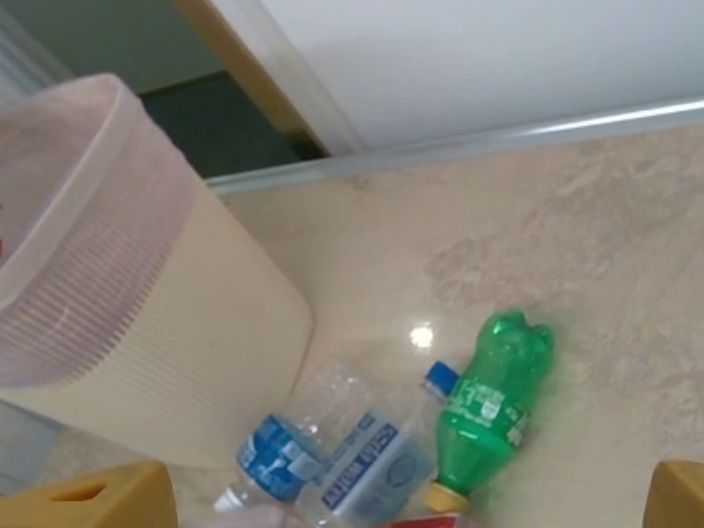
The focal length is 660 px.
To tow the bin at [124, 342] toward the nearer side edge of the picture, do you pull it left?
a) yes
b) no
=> a) yes
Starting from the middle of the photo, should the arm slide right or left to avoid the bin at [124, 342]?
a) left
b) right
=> b) right
